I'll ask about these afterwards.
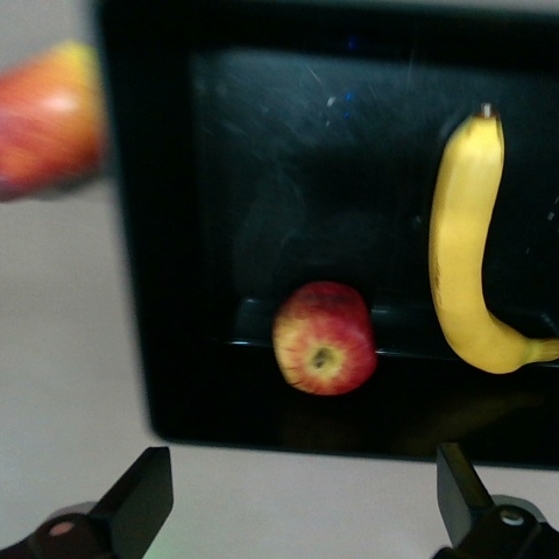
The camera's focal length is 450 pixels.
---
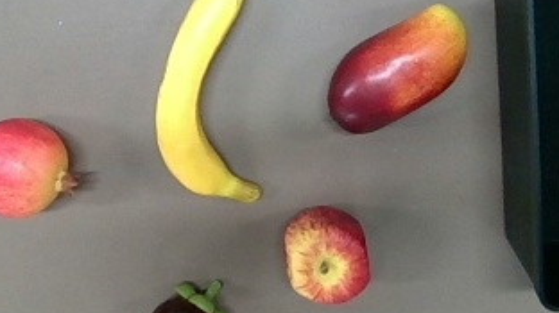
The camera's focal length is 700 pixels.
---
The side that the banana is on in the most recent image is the left.
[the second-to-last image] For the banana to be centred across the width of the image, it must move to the left.
